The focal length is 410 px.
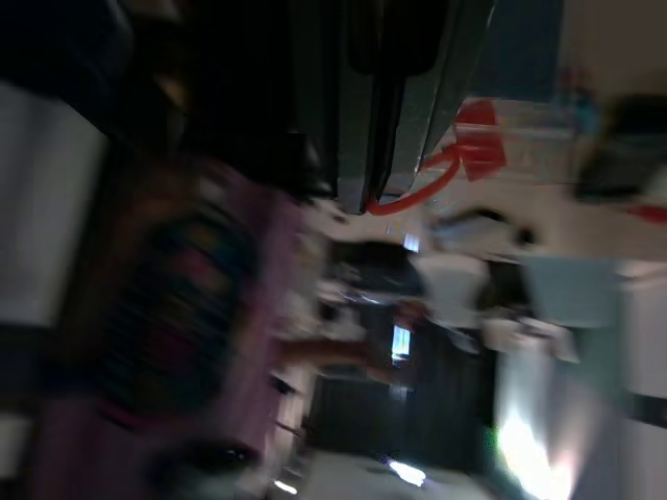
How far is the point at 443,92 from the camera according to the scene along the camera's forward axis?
0.228ft

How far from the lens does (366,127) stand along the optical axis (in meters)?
0.075

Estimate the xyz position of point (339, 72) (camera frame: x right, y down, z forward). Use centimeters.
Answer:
(0.1, -2.9, 6.4)

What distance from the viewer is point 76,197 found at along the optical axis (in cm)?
86.8

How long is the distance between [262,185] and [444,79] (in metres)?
0.906

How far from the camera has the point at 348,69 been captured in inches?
2.52

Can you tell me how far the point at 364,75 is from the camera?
2.58 inches

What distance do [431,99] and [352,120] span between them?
14 millimetres

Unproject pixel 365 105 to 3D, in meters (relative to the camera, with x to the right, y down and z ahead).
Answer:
(0.006, -0.026, 0.071)

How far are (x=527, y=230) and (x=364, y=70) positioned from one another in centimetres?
89.1

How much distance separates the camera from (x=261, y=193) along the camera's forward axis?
0.932 meters

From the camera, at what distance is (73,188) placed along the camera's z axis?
2.844ft

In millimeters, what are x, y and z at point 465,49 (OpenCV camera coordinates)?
(20, -32, 64)

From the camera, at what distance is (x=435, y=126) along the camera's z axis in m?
0.076

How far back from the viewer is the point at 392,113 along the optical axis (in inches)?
2.88
